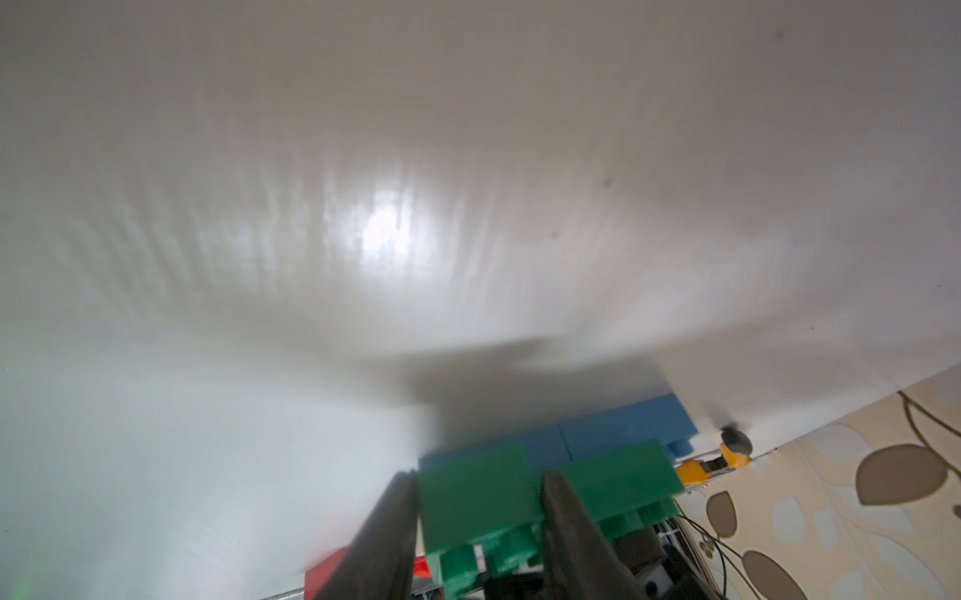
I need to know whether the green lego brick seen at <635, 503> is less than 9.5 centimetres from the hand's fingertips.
yes

